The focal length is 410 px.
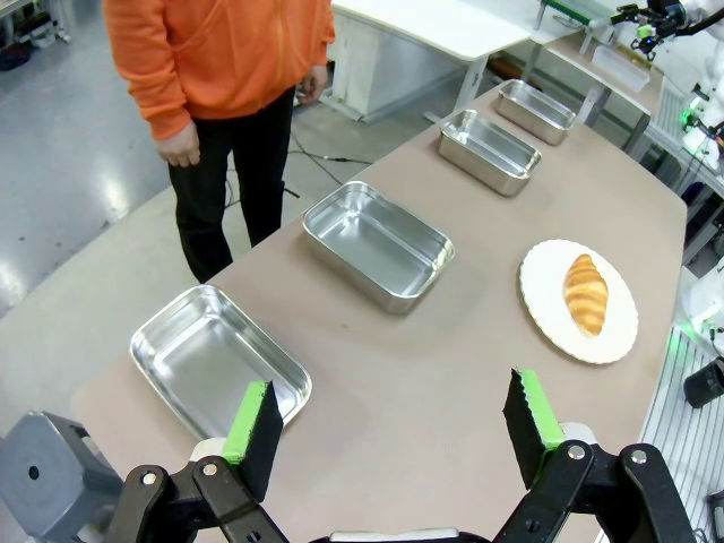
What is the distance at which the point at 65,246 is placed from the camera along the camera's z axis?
4.836ft

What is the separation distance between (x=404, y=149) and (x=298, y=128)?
154.6cm

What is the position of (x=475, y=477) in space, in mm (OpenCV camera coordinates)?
(129, 227, 416)

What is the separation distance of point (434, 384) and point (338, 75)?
81.10 inches

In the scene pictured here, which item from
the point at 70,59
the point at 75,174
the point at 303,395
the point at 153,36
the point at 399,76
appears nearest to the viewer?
the point at 303,395

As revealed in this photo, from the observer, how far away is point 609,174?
807 mm

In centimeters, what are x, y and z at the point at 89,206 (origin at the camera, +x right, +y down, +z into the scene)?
(-126.8, -33.1, 160.5)

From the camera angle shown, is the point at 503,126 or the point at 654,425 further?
the point at 503,126

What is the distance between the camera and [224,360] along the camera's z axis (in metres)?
0.446

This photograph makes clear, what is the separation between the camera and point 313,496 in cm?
38.4

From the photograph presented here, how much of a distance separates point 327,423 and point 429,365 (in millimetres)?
144

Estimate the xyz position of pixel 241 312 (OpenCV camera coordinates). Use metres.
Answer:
(-0.131, 0.038, 0.432)

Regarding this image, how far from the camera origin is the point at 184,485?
9.0cm

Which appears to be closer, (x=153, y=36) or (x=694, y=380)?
(x=153, y=36)

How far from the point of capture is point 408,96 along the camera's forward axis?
7.728 feet

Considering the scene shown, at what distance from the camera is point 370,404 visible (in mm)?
452

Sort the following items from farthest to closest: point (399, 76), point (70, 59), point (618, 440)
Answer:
point (70, 59), point (399, 76), point (618, 440)

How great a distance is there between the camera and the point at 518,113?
81.9cm

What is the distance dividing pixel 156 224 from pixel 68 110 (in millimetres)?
1329

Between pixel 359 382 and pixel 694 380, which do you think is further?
pixel 694 380

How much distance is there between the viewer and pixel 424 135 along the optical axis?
755 millimetres

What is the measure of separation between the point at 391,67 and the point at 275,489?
2129mm

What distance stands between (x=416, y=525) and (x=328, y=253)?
0.337m
